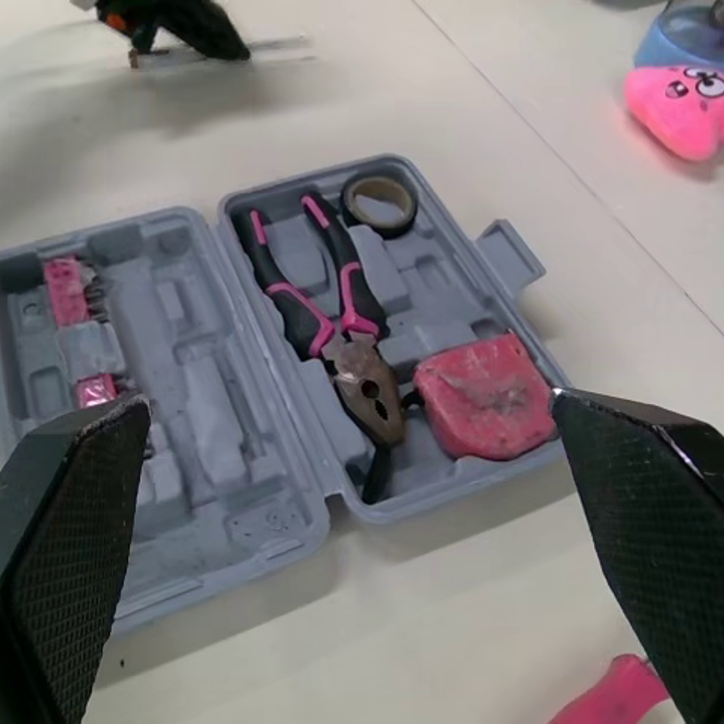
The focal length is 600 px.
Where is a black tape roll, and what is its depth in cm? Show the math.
Location: (379, 187)
Opposite edges: (343, 190), (415, 217)
Size in the image = √((415 − 343)² + (217 − 190)²) = 77 px
Actual size ≈ 4.4 cm
Depth = focal length × actual size / size in the image = 600 × 4.4 / 77 = 34.3 cm
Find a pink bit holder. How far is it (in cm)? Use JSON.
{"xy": [694, 109], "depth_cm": 37.9}
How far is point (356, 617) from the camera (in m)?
0.236
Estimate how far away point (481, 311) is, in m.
0.300
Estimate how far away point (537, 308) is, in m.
0.317
